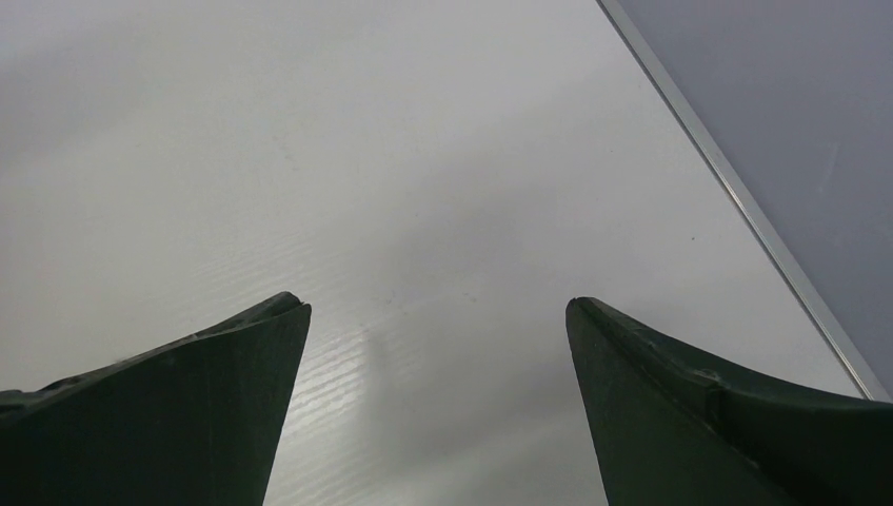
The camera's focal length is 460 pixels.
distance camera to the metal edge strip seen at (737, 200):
0.251 m.
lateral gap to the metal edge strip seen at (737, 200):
Right 0.166 m.
